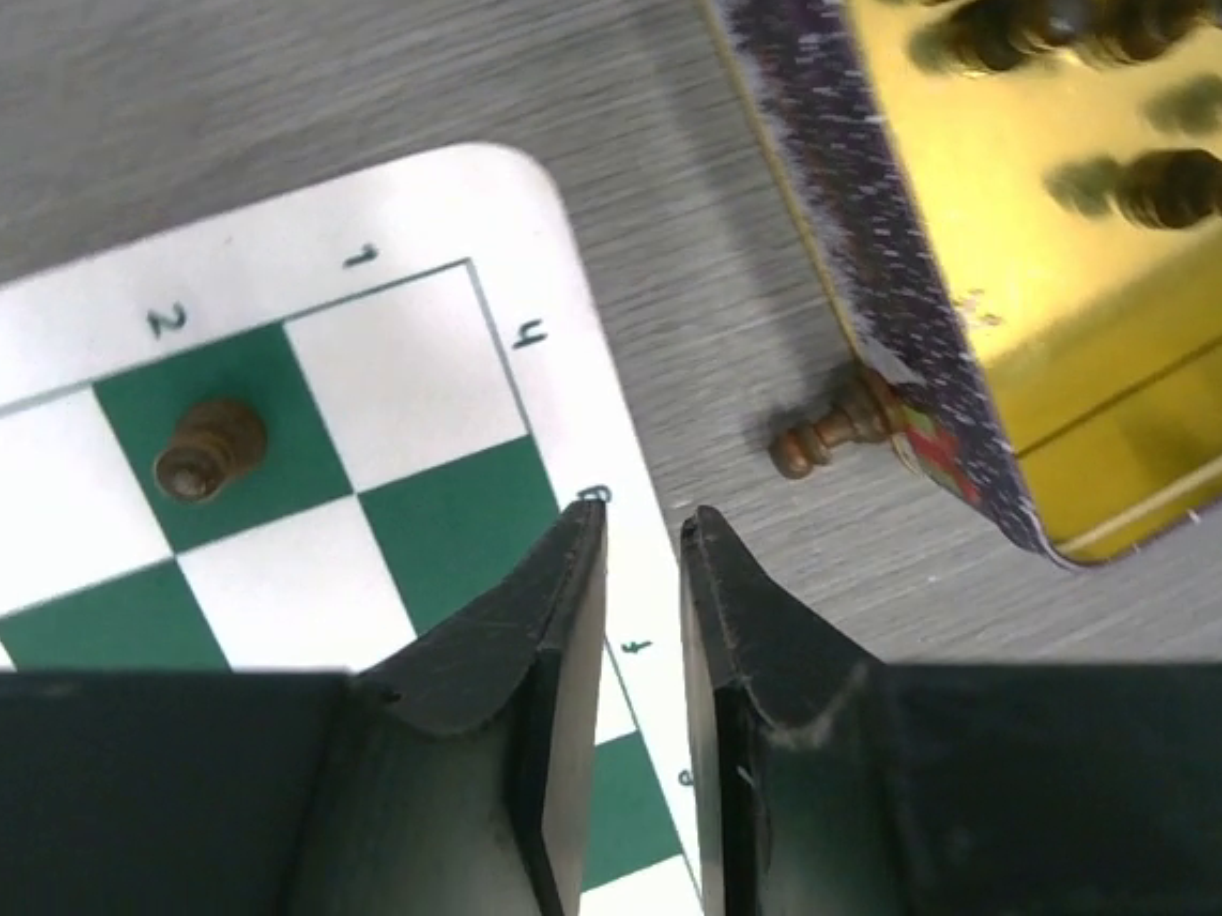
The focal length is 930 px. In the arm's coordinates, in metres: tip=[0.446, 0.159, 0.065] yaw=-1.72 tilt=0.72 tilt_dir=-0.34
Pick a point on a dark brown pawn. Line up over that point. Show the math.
Dark brown pawn: at (1011, 26)
Where the gripper would land: (605, 464)
Offset right in the picture ≈ 0.071 m
Offset up in the picture ≈ 0.085 m
Picture right, in the arm's axes = (cos(yaw), sin(yaw)) = (cos(-1.72), sin(-1.72)) = (-0.149, -0.989)
Picture up, in the arm's axes = (-sin(yaw), cos(yaw)) = (0.989, -0.149)
Move = offset right × picture right + offset up × picture up = 0.071 × (-0.149, -0.989) + 0.085 × (0.989, -0.149) = (0.073, -0.083) m
Goal = tip + move = (0.446, 0.159) + (0.073, -0.083) = (0.519, 0.076) m
Length of the move = √(0.073² + (-0.083)²) = 0.111 m
Lined up before the move (within 0.02 m)? 0.111 ≥ 0.02, so no
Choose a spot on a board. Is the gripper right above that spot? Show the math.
Board: at (369, 304)
Where the gripper would land: (605, 464)
Offset right in the picture ≈ -0.046 m
Offset up in the picture ≈ 0.035 m
Picture right, in the arm's axes = (cos(yaw), sin(yaw)) = (cos(-1.72), sin(-1.72)) = (-0.149, -0.989)
Picture up, in the arm's axes = (-sin(yaw), cos(yaw)) = (0.989, -0.149)
Move = offset right × picture right + offset up × picture up = -0.046 × (-0.149, -0.989) + 0.035 × (0.989, -0.149) = (0.041, 0.040) m
Goal = tip + move = (0.446, 0.159) + (0.041, 0.040) = (0.487, 0.199) m
Length of the move = √(0.041² + 0.040²) = 0.057 m
Lined up (within 0.02 m)? 0.057 ≥ 0.02, so no
